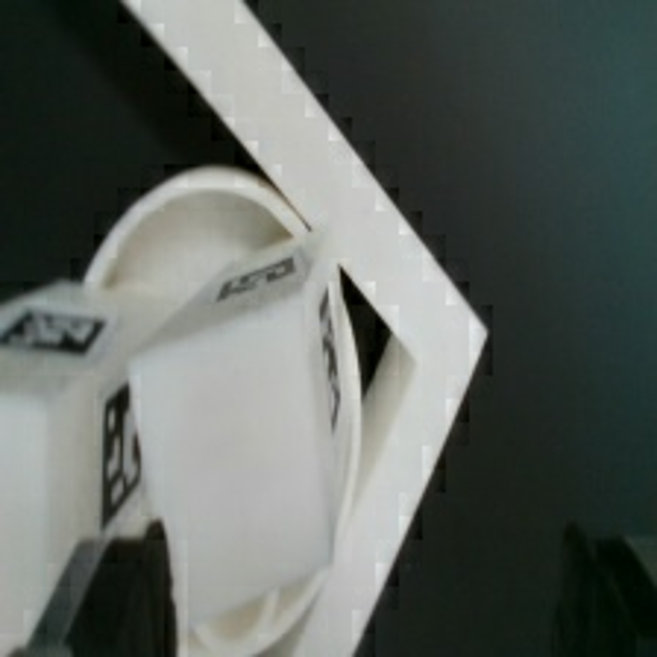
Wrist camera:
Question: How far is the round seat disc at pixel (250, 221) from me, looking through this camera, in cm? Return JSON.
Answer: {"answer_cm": 16.9}

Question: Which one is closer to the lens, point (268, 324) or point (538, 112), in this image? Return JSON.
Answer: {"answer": "point (268, 324)"}

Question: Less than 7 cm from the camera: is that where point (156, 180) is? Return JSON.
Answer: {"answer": false}

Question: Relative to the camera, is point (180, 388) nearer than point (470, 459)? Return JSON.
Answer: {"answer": true}

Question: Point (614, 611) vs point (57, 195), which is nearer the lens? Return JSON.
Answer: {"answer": "point (614, 611)"}

